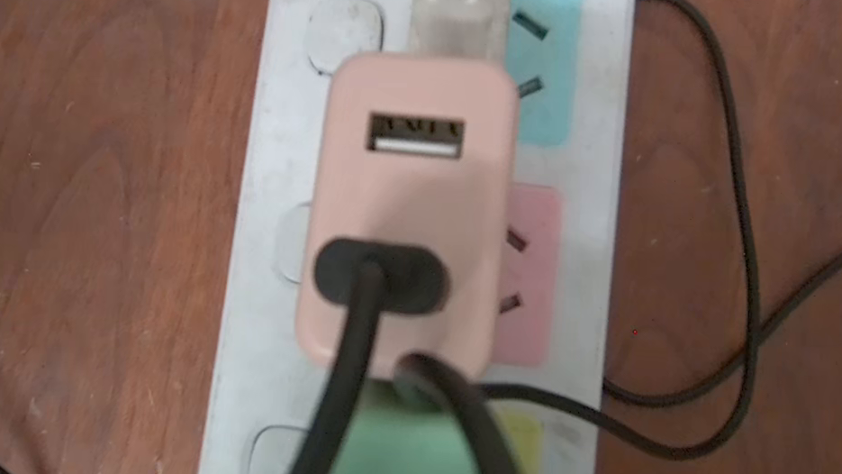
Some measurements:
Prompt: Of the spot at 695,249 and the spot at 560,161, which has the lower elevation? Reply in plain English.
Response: The spot at 695,249 is lower.

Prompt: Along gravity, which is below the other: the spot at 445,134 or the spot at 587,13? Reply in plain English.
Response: The spot at 587,13 is lower.

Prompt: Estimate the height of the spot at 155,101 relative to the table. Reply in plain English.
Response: It's 0.0 centimetres up.

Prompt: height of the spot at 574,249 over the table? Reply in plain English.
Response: It's 3.2 centimetres up.

